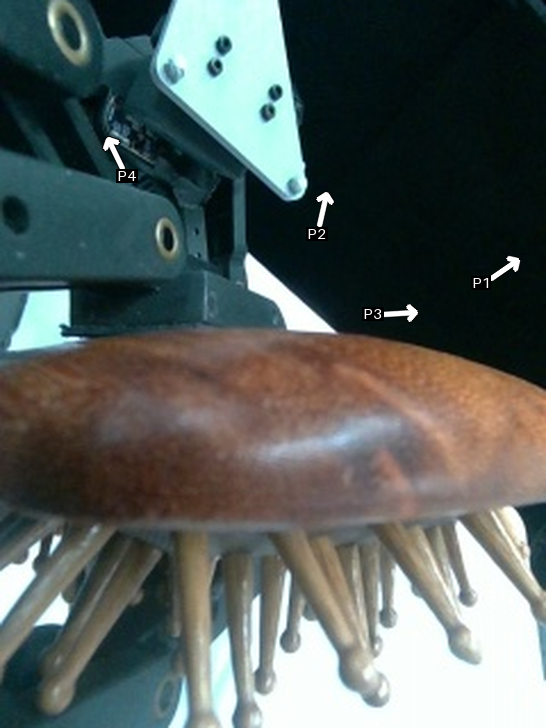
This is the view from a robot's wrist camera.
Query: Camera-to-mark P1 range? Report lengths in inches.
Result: 43.0
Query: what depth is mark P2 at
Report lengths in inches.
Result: 46.4
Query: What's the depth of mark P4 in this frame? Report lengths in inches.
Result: 7.3
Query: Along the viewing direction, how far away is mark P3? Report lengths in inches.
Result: 48.9
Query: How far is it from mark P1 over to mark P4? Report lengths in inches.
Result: 43.1
